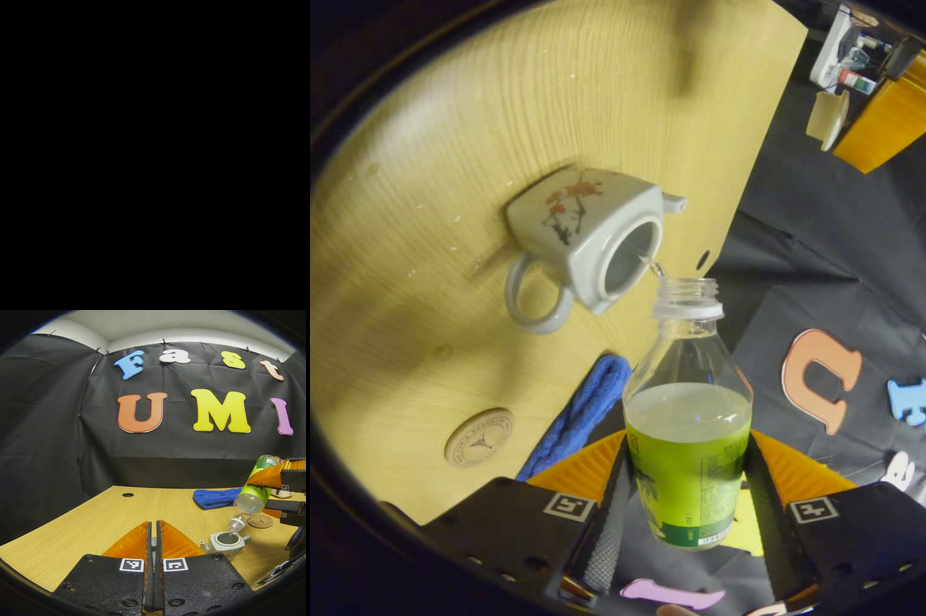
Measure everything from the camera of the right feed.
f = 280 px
1. Estimate the distance from the camera to the spot at (x=846, y=370). Roughly is fine. Reply in plain English.
The spot at (x=846, y=370) sits about 26 in away.
2. Report the depth value at the spot at (x=860, y=246). Roughly is fine. Reply in plain English.
Around 28 in.
3. Estimate how far from the lens the spot at (x=874, y=241) is. Roughly is fine. Reply in plain English.
Approximately 25 in.
4. Estimate how far from the lens the spot at (x=833, y=282) is. Roughly is fine. Reply in plain English.
Roughly 32 in from the viewpoint.
5. Under 20 in from the camera, the spot at (x=881, y=241)?
No.
